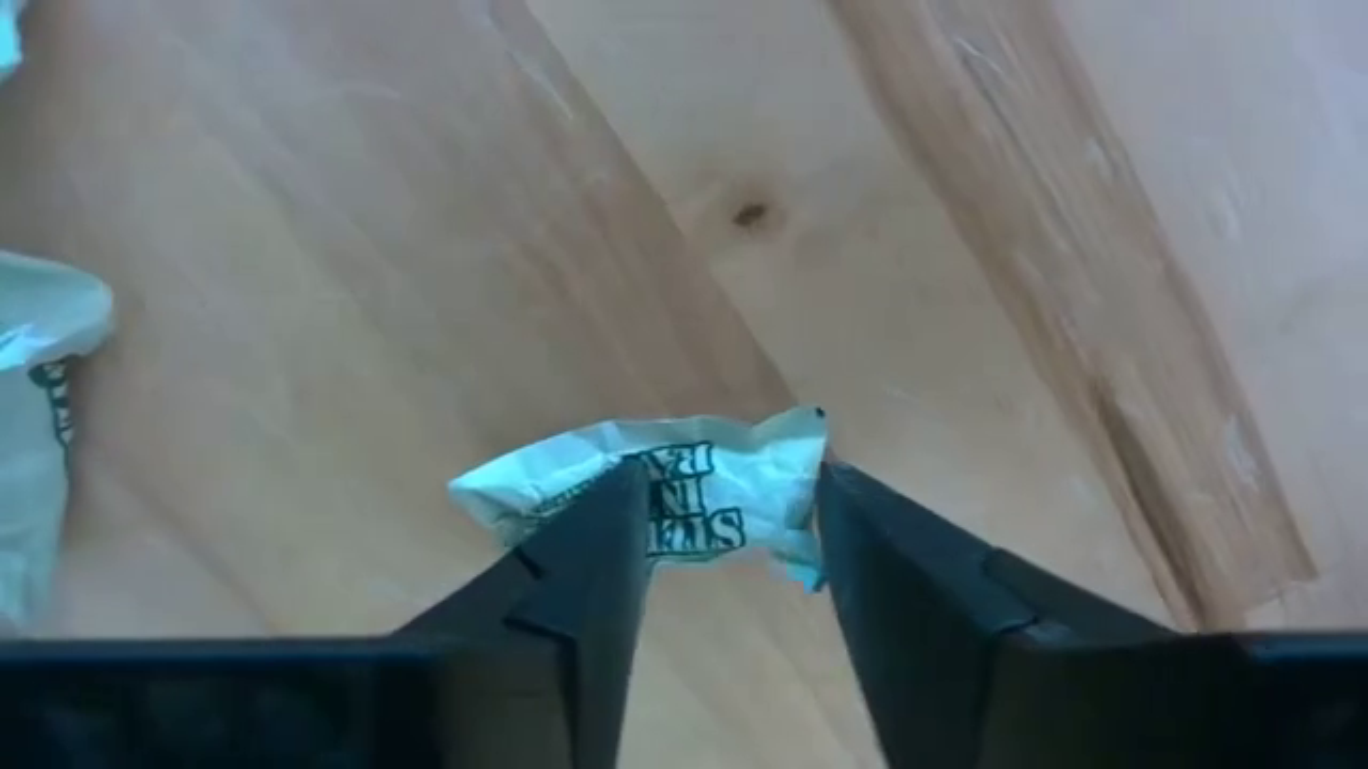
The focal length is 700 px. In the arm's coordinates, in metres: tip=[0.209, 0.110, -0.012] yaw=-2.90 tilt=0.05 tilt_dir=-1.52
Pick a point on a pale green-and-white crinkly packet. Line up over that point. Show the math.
Pale green-and-white crinkly packet: at (734, 468)
Where the gripper would land: (747, 499)
Error right in the picture ≈ -0.003 m
Error up in the picture ≈ 0.008 m
Picture right, in the arm's axes = (cos(yaw), sin(yaw)) = (cos(-2.90), sin(-2.90)) = (-0.971, -0.239)
Picture up, in the arm's axes = (-sin(yaw), cos(yaw)) = (0.239, -0.971)
Move = error right * picture right + error up * picture up = -0.003 * (-0.971, -0.239) + 0.008 * (0.239, -0.971) = (0.005, -0.007) m
Target = tip + move = (0.209, 0.110) + (0.005, -0.007) = (0.214, 0.103) m
Length of the move = sqrt(0.005^2 + (-0.007)^2) = 0.009 m
Already lined up (within 0.02 m)? 0.009 < 0.02, so yes
